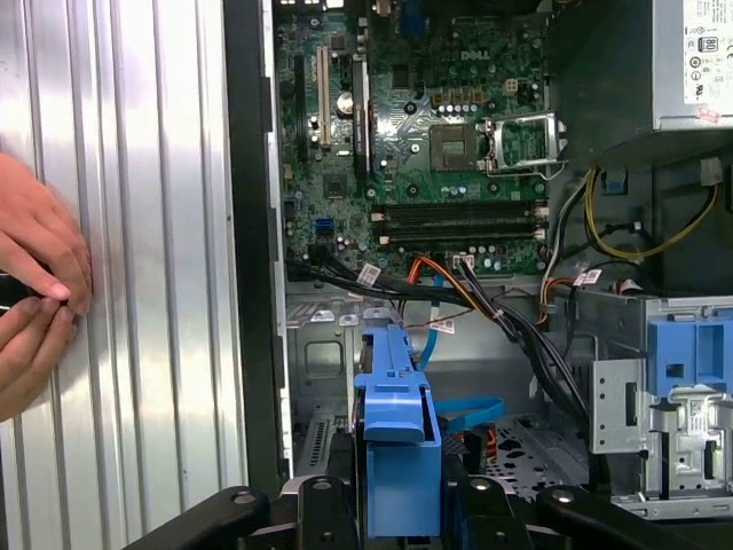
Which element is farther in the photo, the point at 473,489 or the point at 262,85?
the point at 262,85

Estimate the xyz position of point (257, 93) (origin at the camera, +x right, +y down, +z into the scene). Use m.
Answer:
(-0.061, -0.107, 0.259)

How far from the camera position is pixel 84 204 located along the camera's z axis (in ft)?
1.418

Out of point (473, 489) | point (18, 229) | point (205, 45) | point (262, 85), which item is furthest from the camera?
point (205, 45)

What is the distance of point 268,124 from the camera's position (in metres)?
0.265

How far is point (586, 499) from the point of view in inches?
4.17

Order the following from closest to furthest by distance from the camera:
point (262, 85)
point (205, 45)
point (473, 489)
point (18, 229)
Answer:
point (473, 489)
point (262, 85)
point (18, 229)
point (205, 45)

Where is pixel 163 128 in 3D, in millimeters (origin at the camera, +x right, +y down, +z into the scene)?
(-191, -144, 429)

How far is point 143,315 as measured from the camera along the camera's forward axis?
1.442 feet

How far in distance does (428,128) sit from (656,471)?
1.044 ft

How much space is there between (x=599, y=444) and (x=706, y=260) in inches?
7.75

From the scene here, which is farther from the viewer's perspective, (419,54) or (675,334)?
(419,54)

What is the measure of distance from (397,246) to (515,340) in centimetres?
13.1

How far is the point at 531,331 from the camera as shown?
0.359 meters

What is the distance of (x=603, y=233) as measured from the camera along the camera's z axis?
0.426 meters

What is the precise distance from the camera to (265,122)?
0.264 metres

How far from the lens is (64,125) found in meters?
0.427

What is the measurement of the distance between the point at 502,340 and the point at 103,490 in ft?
1.390

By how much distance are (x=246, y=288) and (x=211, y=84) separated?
0.860 feet

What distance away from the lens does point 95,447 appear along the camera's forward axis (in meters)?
0.446

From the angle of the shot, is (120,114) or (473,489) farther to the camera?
(120,114)

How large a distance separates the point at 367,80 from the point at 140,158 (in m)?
0.235

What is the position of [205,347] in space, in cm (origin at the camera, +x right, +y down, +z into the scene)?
(-15.4, 6.6, 44.1)
